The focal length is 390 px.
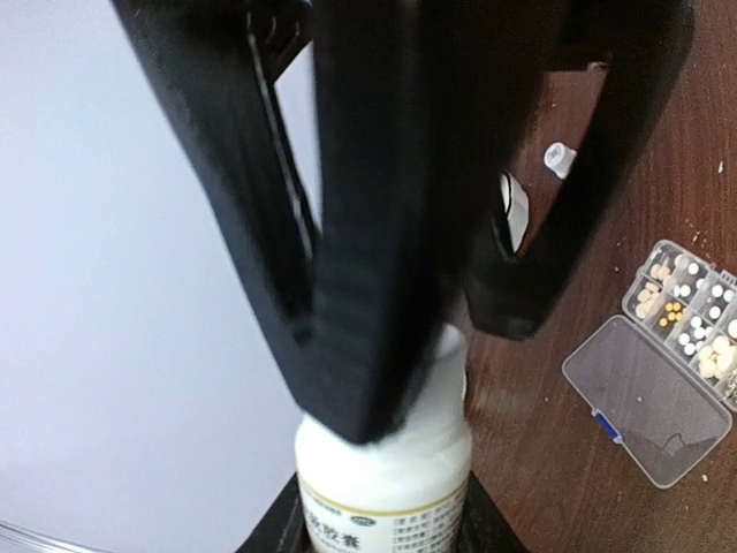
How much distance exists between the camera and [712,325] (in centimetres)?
19.3

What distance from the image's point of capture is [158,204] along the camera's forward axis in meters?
0.552

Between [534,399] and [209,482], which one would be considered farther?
[209,482]

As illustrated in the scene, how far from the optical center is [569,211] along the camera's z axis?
0.064 meters

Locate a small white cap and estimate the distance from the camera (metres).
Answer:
[559,157], 0.313 metres

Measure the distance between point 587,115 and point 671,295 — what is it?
22.4cm

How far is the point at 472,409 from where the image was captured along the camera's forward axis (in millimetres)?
402

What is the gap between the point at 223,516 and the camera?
0.608 metres

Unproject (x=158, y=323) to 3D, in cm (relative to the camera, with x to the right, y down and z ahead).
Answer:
(-36.0, 5.7, 56.2)

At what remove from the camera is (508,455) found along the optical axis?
1.104ft

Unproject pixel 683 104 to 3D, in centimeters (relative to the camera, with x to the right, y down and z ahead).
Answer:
(26.5, -16.0, 23.9)

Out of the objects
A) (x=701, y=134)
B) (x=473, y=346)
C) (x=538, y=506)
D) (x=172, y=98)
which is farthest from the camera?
(x=473, y=346)

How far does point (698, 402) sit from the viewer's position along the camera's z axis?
0.630 feet

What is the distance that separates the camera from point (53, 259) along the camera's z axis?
48.5 cm

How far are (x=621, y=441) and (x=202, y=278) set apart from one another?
0.599 m

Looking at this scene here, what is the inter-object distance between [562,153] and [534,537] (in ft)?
1.128

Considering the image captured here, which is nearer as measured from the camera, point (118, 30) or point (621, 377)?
point (621, 377)

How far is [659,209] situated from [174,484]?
79.7 centimetres
